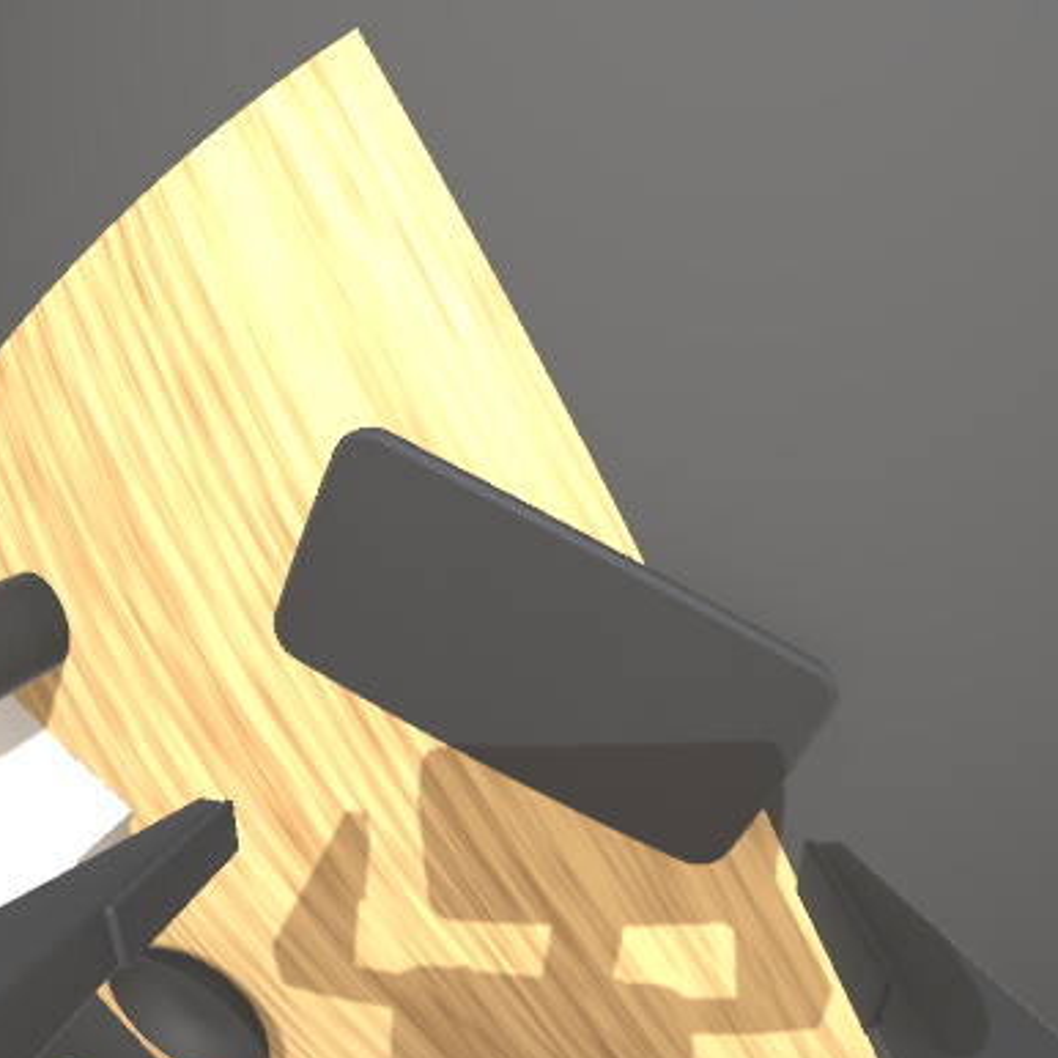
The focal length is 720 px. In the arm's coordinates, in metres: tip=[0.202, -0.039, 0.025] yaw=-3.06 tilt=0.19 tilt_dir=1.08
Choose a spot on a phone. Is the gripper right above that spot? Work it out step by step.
Phone: at (544, 650)
Going straight down, the gripper lands at: (576, 663)
Gap right in the image ≈ -0.008 m
Gap up in the image ≈ 0.003 m
Image right, in the arm's axes = (cos(yaw), sin(yaw)) = (cos(-3.06), sin(-3.06)) = (-0.997, -0.082)
Image up, in the arm's axes = (-sin(yaw), cos(yaw)) = (0.082, -0.997)
Move = gap right × image right + gap up × image up = -0.008 × (-0.997, -0.082) + 0.003 × (0.082, -0.997) = (0.008, -0.002) m
Target = tip + move = (0.202, -0.039) + (0.008, -0.002) = (0.210, -0.041) m
Distance to move = √(0.008² + (-0.002)²) = 0.008 m
Lined up (within 0.02 m)? 0.008 < 0.02, so yes
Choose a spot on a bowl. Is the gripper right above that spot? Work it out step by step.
Bowl: at (193, 1015)
Going straight down, the gripper lands at: (576, 663)
Gap right in the image ≈ -0.173 m
Gap up in the image ≈ -0.204 m
Image right, in the arm's axes = (cos(yaw), sin(yaw)) = (cos(-3.06), sin(-3.06)) = (-0.997, -0.082)
Image up, in the arm's axes = (-sin(yaw), cos(yaw)) = (0.082, -0.997)
Move = gap right × image right + gap up × image up = -0.173 × (-0.997, -0.082) + (-0.204) × (0.082, -0.997) = (0.156, 0.218) m
Target = tip + move = (0.202, -0.039) + (0.156, 0.218) = (0.358, 0.179) m
Distance to move = √(0.156² + 0.218²) = 0.268 m
Lined up (within 0.02 m)? 0.268 ≥ 0.02, so no
